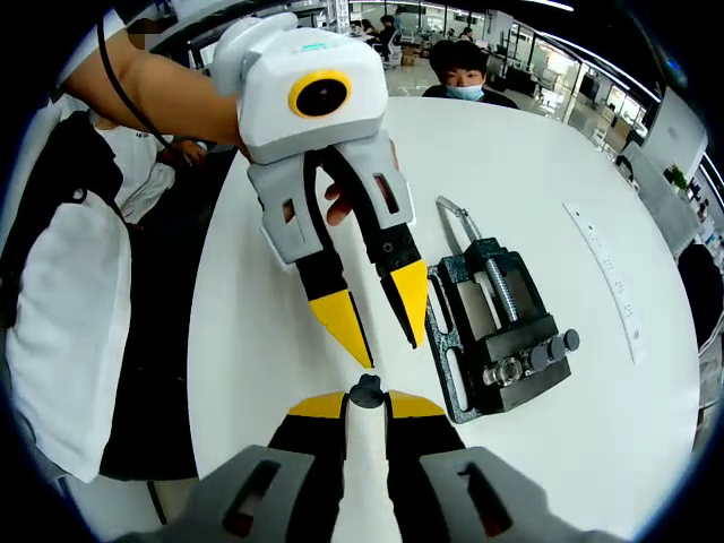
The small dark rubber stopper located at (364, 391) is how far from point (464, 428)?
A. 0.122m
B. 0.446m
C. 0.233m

A. 0.122m

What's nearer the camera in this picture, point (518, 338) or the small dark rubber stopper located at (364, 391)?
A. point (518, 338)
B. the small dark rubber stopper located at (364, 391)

B. the small dark rubber stopper located at (364, 391)

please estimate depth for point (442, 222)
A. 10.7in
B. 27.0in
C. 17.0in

A. 10.7in

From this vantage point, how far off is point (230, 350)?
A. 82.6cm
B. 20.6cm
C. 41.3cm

B. 20.6cm

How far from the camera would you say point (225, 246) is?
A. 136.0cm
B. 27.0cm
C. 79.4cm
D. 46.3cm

B. 27.0cm

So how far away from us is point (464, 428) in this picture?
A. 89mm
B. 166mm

B. 166mm

